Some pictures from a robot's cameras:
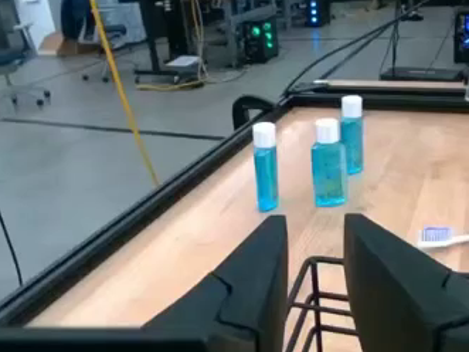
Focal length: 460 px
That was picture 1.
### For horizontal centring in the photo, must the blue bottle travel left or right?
left

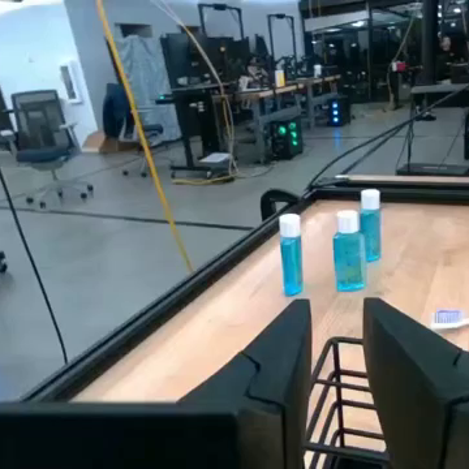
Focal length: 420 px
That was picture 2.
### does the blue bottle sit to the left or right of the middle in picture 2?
right

